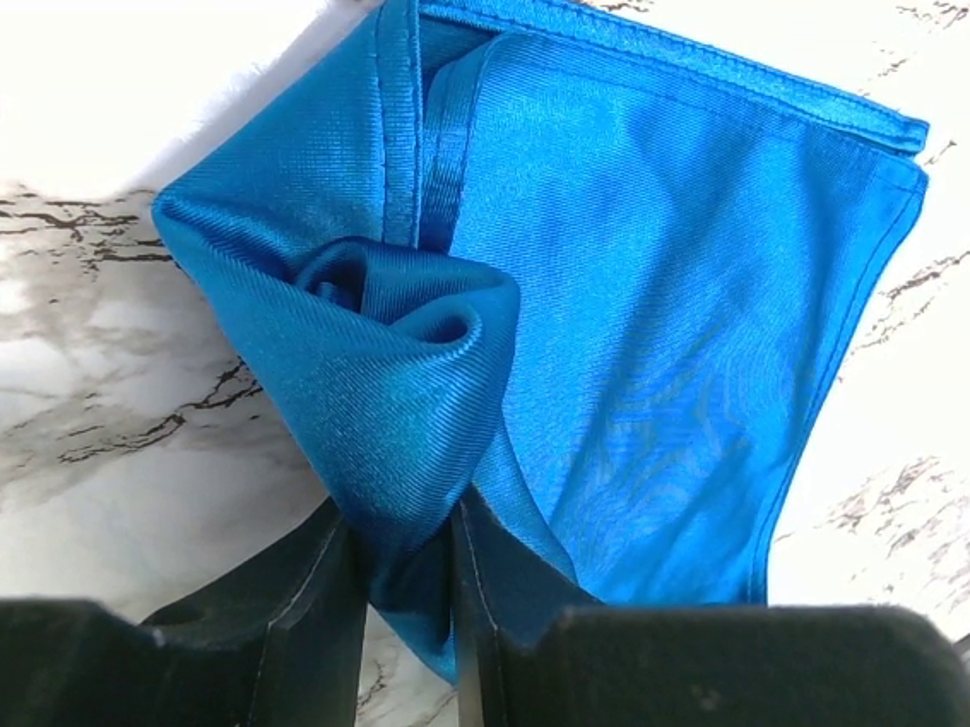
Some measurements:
The depth of the bright blue soft cloth napkin at x=548, y=252 is 151 millimeters.
The bright blue soft cloth napkin at x=548, y=252 is positioned to the gripper's right.
